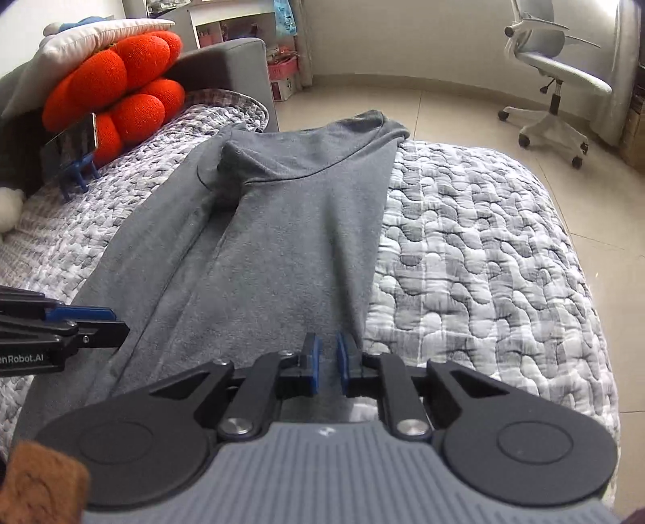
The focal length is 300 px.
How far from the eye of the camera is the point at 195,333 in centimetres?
16.2

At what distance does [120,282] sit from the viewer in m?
0.207

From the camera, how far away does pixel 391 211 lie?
0.786 feet

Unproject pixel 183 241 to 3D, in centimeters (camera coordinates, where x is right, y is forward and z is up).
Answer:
(-11.3, 22.6, 1.7)

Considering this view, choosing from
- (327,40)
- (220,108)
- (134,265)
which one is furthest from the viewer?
(327,40)

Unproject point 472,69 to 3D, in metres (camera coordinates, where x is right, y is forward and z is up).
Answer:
(0.971, 1.469, 1.258)

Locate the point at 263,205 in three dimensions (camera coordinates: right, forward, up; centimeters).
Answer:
(-4.7, 23.4, 4.6)

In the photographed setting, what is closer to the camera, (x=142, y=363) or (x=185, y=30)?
(x=142, y=363)

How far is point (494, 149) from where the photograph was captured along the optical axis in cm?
112.4

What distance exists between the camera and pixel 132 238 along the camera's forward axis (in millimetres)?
239

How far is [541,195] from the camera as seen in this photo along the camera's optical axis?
252 millimetres

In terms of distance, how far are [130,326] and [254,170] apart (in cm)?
16.2

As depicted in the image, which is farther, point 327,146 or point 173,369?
point 327,146

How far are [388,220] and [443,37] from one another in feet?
6.385

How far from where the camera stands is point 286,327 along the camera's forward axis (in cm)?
16.5

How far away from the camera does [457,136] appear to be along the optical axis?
1215 millimetres

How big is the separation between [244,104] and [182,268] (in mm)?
553

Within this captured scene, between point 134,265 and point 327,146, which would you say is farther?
point 327,146

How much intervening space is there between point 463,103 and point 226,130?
67.42 inches

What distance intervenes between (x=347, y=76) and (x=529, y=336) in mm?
2134

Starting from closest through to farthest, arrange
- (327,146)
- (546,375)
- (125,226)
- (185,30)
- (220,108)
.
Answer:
(546,375) < (125,226) < (327,146) < (220,108) < (185,30)

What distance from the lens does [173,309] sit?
0.619 feet

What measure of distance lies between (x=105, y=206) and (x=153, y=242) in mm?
169
